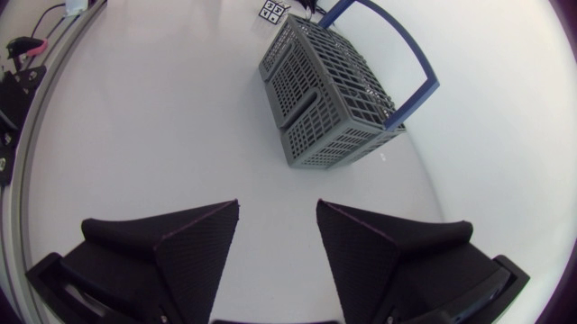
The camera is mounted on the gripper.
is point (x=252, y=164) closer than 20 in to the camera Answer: Yes
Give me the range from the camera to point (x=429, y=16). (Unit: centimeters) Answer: Somewhere near 46.3 cm.
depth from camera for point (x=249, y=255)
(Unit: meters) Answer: The depth is 0.195 m.
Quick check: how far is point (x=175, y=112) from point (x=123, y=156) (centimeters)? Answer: Best guess: 8.6 cm.
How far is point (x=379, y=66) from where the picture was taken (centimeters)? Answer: That's 68.7 cm.
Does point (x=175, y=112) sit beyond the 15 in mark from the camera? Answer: No
